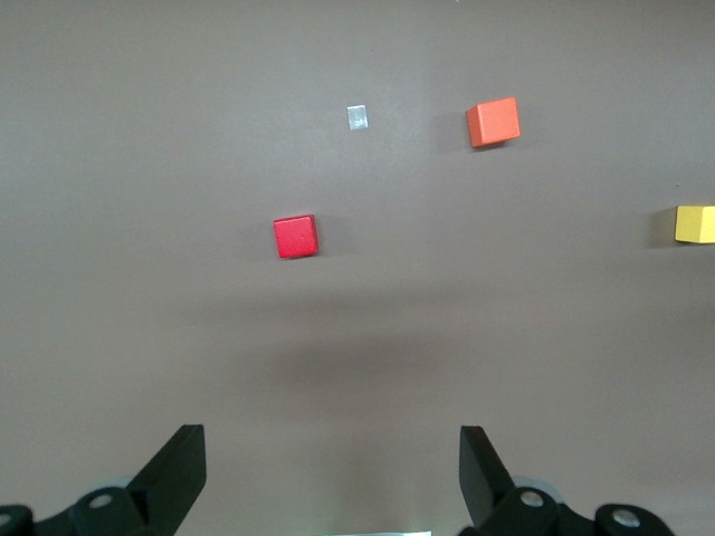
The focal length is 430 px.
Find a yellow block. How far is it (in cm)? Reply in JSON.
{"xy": [696, 220], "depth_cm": 59.3}
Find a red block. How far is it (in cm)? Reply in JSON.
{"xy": [296, 237], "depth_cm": 55.6}
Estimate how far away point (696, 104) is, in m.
0.595
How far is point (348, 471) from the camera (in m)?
0.671
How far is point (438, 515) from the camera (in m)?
0.692
